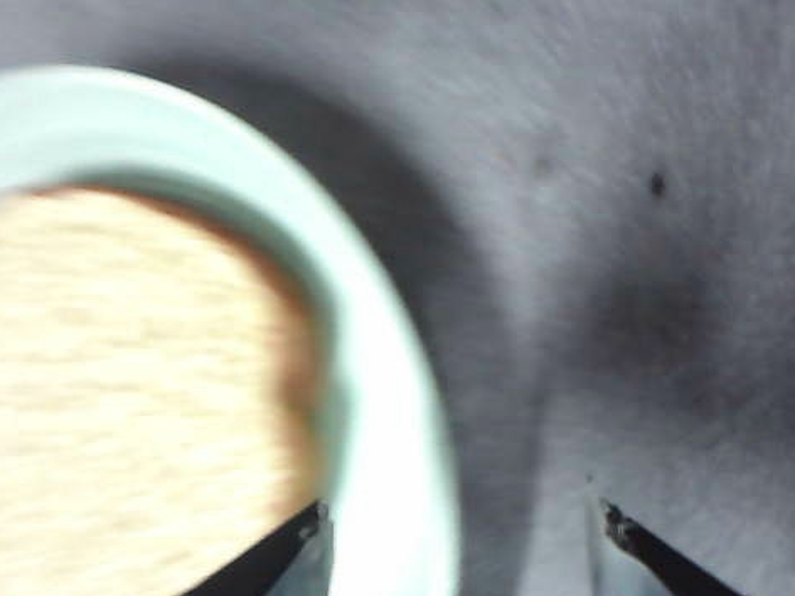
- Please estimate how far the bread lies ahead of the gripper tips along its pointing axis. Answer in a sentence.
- The bread is 5.0 centimeters ahead.
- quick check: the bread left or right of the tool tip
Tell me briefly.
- left
